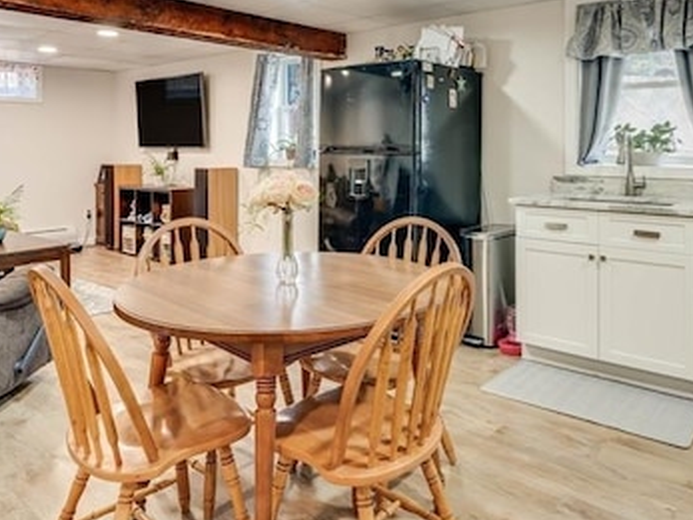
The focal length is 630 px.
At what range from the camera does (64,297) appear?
150 centimetres

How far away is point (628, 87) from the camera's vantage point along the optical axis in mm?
3748

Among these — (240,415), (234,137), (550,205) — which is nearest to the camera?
(240,415)

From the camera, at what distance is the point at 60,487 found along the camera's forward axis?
7.99 ft

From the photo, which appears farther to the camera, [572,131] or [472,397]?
[572,131]

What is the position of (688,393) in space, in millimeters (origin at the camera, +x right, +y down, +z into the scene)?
(1730, 665, 3175)

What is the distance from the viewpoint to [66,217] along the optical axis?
7893 millimetres

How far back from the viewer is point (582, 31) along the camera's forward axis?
3.75 m

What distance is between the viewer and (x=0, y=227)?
377cm

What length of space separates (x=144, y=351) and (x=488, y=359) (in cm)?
209

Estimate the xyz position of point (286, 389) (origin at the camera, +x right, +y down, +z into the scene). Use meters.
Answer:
(-0.24, 0.52, 2.63)

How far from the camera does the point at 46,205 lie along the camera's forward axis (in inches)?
303

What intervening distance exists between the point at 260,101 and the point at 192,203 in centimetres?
140

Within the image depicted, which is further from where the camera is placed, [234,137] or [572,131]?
[234,137]

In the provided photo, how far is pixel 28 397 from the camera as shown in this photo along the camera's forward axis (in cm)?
329

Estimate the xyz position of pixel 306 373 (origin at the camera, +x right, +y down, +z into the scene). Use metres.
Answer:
(-0.16, 0.46, 2.63)

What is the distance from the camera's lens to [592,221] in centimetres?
335

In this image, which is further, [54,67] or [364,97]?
[54,67]

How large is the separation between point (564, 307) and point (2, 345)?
2.89 meters

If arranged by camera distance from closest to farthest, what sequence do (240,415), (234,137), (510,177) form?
(240,415)
(510,177)
(234,137)

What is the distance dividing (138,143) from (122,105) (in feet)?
2.36

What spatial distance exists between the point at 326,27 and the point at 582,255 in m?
2.72

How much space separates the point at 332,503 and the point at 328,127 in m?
2.70
